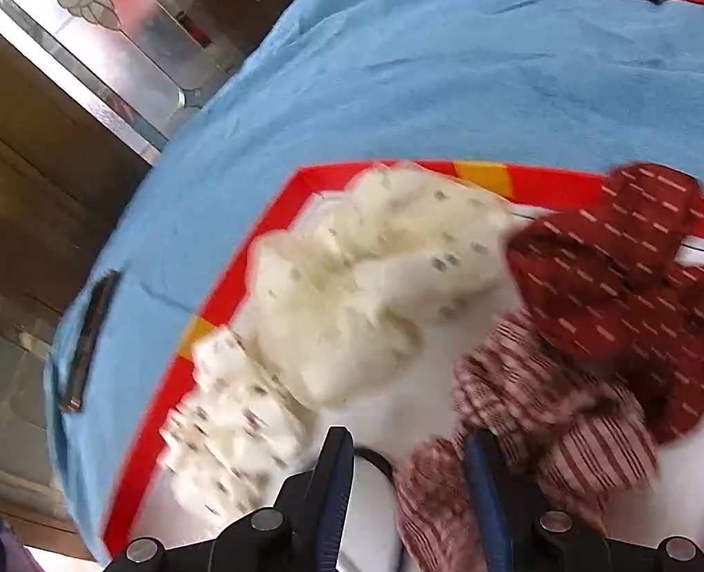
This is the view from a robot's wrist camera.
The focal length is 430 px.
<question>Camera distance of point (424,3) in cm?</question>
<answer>36.4 centimetres</answer>
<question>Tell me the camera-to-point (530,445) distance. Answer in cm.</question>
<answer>9.5 centimetres</answer>
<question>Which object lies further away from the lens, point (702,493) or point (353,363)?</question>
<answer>point (353,363)</answer>
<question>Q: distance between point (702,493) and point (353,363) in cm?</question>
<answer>12.3 centimetres</answer>
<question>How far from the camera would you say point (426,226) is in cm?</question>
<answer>15.9 centimetres</answer>
